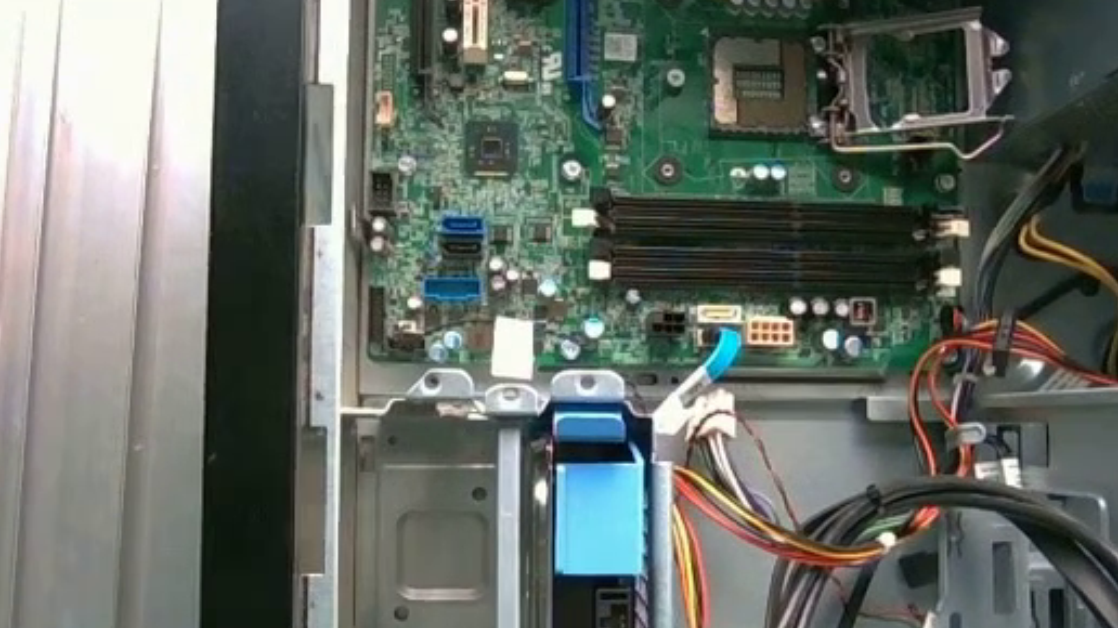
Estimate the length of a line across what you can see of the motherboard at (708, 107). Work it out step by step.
Actual size ≈ 25.0 cm
Opposite edges: (368, 103), (979, 111)
Apparent size = √((979 − 368)² + (111 − 103)²) = 611 px
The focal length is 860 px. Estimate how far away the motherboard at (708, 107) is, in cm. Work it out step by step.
Distance from the camera = focal length × actual size / apparent size = 860 × 25.0 / 611 = 35.2 cm
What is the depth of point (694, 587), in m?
0.304
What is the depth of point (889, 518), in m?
0.318
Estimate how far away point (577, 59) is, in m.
0.356
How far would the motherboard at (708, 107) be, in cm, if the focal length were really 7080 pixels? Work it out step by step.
Distance from the camera = focal length × actual size / apparent size = 7080 × 25.0 / 611 = 289.7 cm
